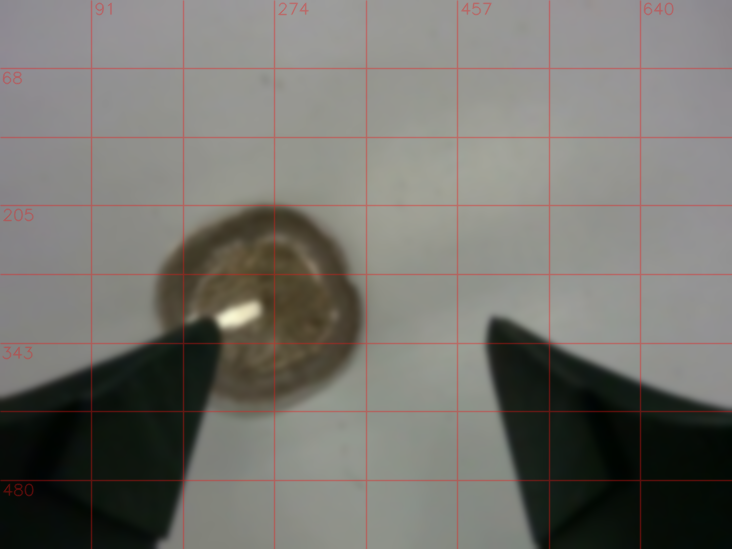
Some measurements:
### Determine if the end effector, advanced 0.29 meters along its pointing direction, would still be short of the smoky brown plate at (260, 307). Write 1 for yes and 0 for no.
0

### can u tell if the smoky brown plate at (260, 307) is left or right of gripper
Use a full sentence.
With respect to the fingers, the smoky brown plate at (260, 307) is located on the left.

